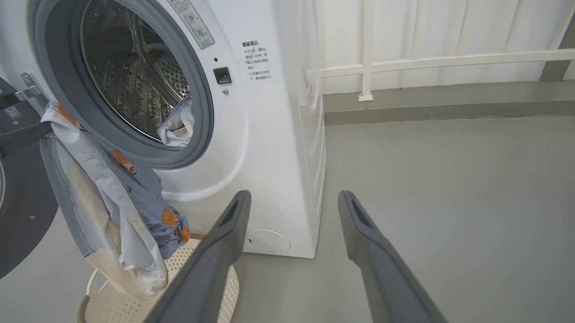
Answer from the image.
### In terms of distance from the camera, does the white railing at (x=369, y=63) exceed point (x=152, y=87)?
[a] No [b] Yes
[b] Yes

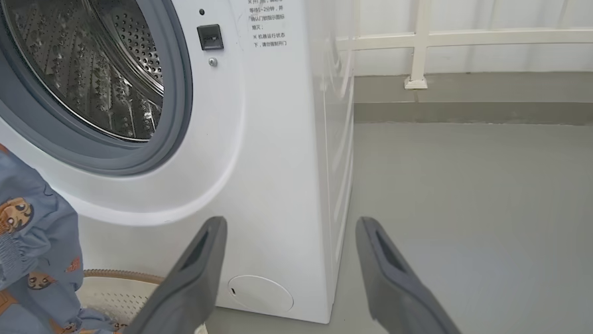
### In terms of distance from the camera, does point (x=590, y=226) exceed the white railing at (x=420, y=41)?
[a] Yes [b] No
[b] No

